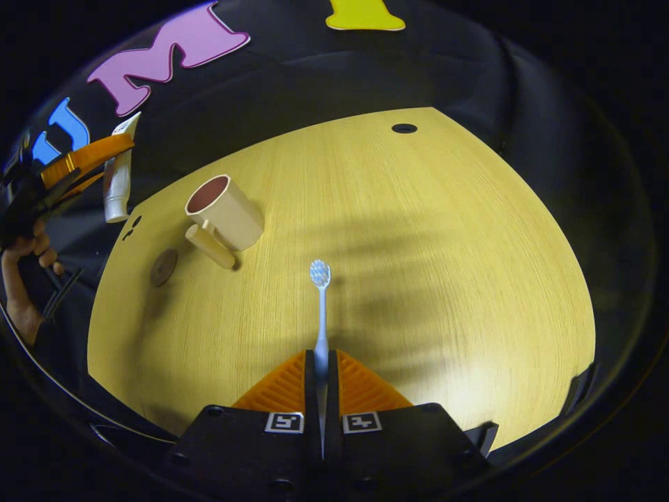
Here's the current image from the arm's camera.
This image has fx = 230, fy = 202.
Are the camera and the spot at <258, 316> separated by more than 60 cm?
No
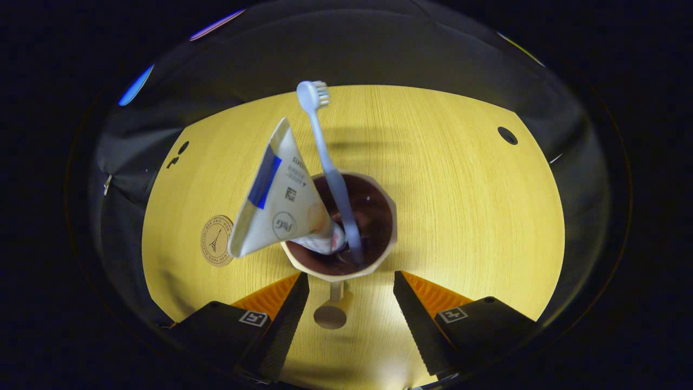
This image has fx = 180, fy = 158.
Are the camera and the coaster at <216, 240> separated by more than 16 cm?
Yes
